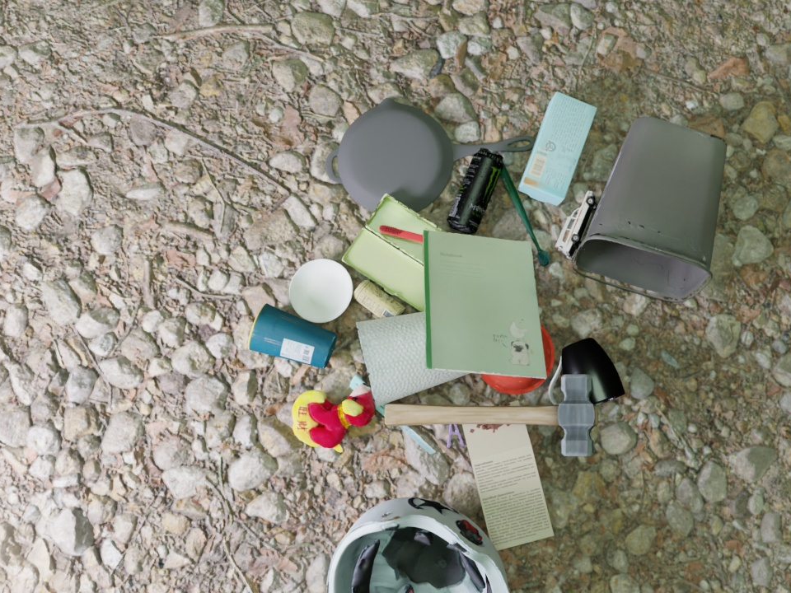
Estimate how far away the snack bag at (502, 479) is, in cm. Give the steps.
Opposite edges: (493, 424), (523, 544)
Actual span ≈ 19.1 cm
Apparent span = √((523 − 493)² + (544 − 424)²) = 124 px
Focal length ≈ 760 px
Distance = focal length × actual span ÷ apparent span = 760 × 19.1 ÷ 124 = 117.1 cm
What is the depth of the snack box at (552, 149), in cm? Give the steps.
Opposite edges: (575, 98), (538, 201)
Actual span ≈ 18.1 cm
Apparent span = √((575 − 538)² + (201 − 98)²) = 109 px
Distance = focal length × actual span ÷ apparent span = 760 × 18.1 ÷ 109 = 126.2 cm
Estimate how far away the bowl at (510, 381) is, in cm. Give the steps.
Opposite edges: (488, 385), (550, 335)
Actual span ≈ 12.7 cm
Apparent span = √((550 − 488)² + (385 − 335)²) = 80 px
Distance = focal length × actual span ÷ apparent span = 760 × 12.7 ÷ 80 = 120.7 cm
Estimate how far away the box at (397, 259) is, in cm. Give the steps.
Opposite edges: (342, 256), (424, 308)
Actual span ≈ 15.8 cm
Apparent span = √((424 − 342)² + (308 − 256)²) = 97 px
Distance = focal length × actual span ÷ apparent span = 760 × 15.8 ÷ 97 = 123.8 cm
